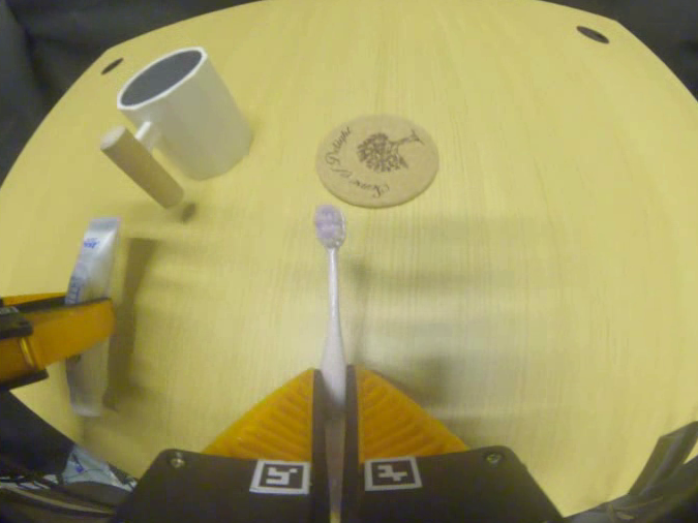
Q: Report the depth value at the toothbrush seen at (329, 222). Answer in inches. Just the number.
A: 6.4
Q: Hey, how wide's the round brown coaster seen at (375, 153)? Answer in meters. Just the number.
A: 0.091
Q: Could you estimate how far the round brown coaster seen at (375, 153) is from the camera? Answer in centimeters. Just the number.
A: 24.1
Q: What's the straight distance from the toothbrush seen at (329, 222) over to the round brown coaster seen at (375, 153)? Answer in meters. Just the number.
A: 0.108
